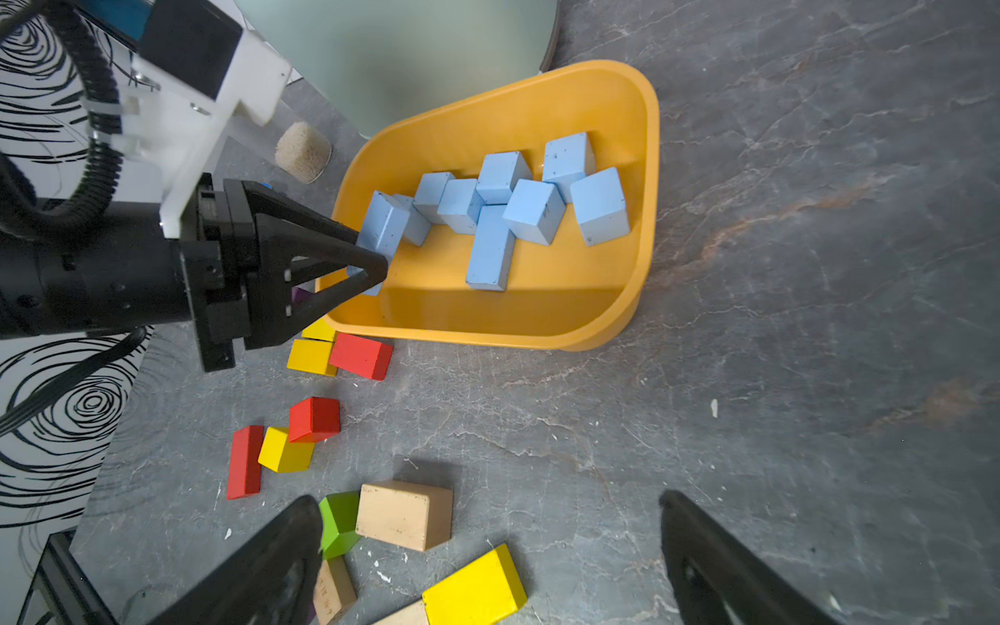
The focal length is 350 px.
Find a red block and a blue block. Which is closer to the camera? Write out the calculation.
Red block: pixel (248, 439), depth: about 34.6 cm
Blue block: pixel (571, 163), depth: about 23.4 cm
Comparison: 23.4 < 34.6
Closer: blue block
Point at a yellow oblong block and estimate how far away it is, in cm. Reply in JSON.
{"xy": [480, 595], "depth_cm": 20.3}
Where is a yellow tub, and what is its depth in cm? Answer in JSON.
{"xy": [567, 302], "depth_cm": 23.9}
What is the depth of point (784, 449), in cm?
17.0
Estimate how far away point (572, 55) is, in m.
0.301
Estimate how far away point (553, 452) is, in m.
0.221
